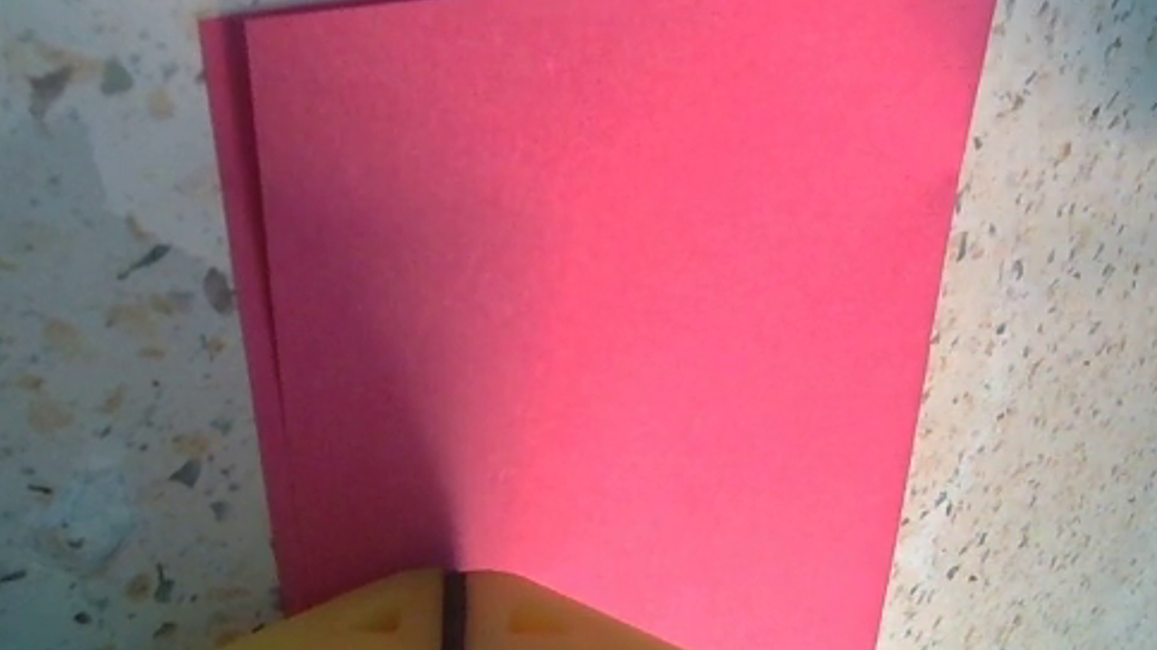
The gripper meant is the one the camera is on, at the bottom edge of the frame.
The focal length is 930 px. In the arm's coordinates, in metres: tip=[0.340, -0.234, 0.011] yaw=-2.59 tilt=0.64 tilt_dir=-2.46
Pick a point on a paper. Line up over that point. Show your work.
Paper: at (589, 242)
Going straight down, the gripper lands at: (443, 608)
Gap right in the image ≈ 0.015 m
Gap up in the image ≈ 0.036 m
Image right, in the arm's axes = (cos(yaw), sin(yaw)) = (cos(-2.59), sin(-2.59)) = (-0.852, -0.524)
Image up, in the arm's axes = (-sin(yaw), cos(yaw)) = (0.524, -0.852)
Move = gap right * image right + gap up * image up = 0.015 * (-0.852, -0.524) + 0.036 * (0.524, -0.852) = (0.006, -0.039) m
Goal = tip + move = (0.340, -0.234) + (0.006, -0.039) = (0.346, -0.273) m
Length of the move = sqrt(0.006^2 + (-0.039)^2) = 0.039 m
Lined up before moving (within 0.02 m)? 0.039 >= 0.02, so no
